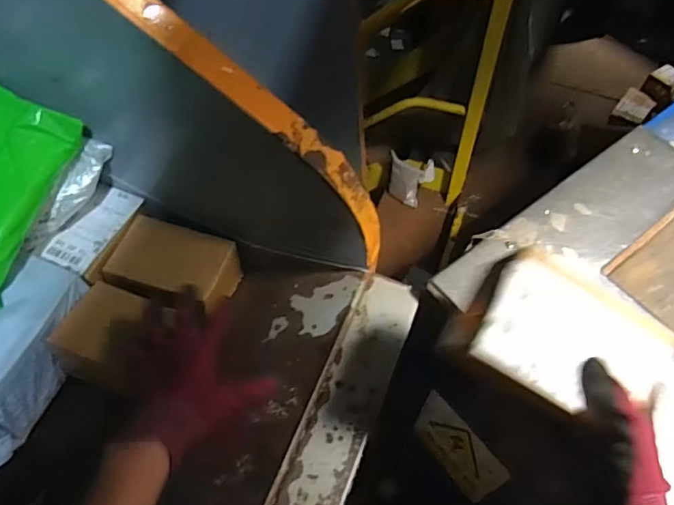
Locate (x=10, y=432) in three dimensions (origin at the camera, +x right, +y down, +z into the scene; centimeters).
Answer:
(-34.2, 18.9, 55.2)

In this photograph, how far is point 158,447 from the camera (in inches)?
15.63

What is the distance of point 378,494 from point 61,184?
37.74 inches

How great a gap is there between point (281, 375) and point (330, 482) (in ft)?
0.403

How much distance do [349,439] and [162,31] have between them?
15.70 inches

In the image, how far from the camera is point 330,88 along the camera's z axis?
4.369 ft

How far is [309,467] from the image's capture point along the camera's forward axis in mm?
495

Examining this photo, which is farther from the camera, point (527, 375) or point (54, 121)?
point (54, 121)

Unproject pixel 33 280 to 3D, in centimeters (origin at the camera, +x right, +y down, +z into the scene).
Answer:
(-33.4, 3.2, 59.2)

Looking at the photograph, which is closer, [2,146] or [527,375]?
[527,375]

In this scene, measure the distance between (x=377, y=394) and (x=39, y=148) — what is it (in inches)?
16.94

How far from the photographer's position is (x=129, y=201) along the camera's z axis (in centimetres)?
67.5

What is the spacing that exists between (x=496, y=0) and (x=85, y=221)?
998mm

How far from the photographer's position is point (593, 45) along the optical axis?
227.5cm

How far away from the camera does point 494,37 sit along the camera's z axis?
126.5cm

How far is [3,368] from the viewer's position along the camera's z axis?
0.523 meters

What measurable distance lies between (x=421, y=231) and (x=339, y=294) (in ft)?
3.634

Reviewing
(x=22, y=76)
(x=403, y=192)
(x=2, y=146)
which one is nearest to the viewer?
(x=2, y=146)

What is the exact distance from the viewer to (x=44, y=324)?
56.1cm

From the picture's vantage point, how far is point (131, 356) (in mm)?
493

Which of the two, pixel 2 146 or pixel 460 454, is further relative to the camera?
pixel 460 454

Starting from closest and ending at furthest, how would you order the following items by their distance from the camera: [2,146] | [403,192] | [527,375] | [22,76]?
[527,375], [2,146], [22,76], [403,192]

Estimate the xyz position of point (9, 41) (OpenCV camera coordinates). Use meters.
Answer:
(-0.353, -0.226, 0.594)
